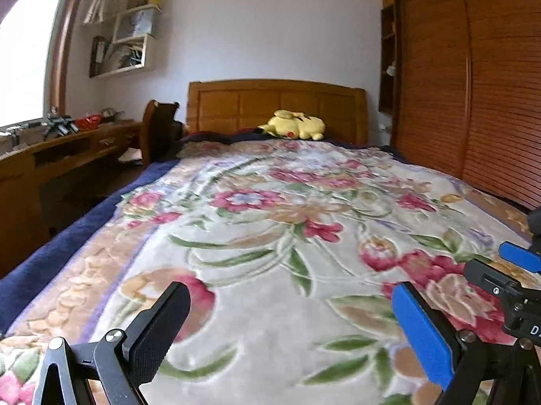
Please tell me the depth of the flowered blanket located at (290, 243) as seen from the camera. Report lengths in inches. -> Its depth is about 18 inches.
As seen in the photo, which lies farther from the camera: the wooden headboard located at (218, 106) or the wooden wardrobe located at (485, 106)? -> The wooden headboard is the more distant one.
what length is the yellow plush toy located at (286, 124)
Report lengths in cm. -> It's about 38 centimeters long.
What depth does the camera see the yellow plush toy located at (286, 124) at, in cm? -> The camera is 155 centimeters from the yellow plush toy located at (286, 124).
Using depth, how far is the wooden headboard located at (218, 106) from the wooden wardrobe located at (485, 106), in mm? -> About 1695 millimeters.
